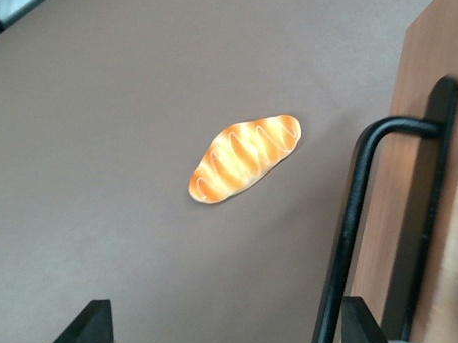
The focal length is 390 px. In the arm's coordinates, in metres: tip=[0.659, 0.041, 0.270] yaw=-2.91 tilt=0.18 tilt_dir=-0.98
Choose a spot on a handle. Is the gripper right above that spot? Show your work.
Handle: pixel (346, 246)
Going straight down, the gripper lands at: (256, 212)
Error right in the image ≈ 0.053 m
Error up in the image ≈ 0.013 m (measured in the arm's xy plane; from this camera angle, the point appears below the landing spot)
Image right, in the arm's axes = (cos(yaw), sin(yaw)) = (cos(-2.91), sin(-2.91)) = (-0.973, -0.230)
Image up, in the arm's axes = (-sin(yaw), cos(yaw)) = (0.230, -0.973)
Move = error right × image right + error up × image up = 0.053 × (-0.973, -0.230) + 0.013 × (0.230, -0.973) = (-0.049, -0.025) m
Goal = tip + move = (0.659, 0.041) + (-0.049, -0.025) = (0.610, 0.016) m
Distance to move = √((-0.049)² + (-0.025)²) = 0.055 m
Lined up (within 0.02 m)? 0.055 ≥ 0.02, so no
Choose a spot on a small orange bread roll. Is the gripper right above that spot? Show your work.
Small orange bread roll: pixel (243, 158)
Going straight down, the gripper lands at: (256, 212)
Error right in the image ≈ -0.010 m
Error up in the image ≈ 0.056 m
Image right, in the arm's axes = (cos(yaw), sin(yaw)) = (cos(-2.91), sin(-2.91)) = (-0.973, -0.230)
Image up, in the arm's axes = (-sin(yaw), cos(yaw)) = (0.230, -0.973)
Move = error right × image right + error up × image up = -0.010 × (-0.973, -0.230) + 0.056 × (0.230, -0.973) = (0.023, -0.052) m
Goal = tip + move = (0.659, 0.041) + (0.023, -0.052) = (0.682, -0.011) m
Distance to move = √(0.023² + (-0.052)²) = 0.057 m
Lined up (within 0.02 m)? 0.057 ≥ 0.02, so no
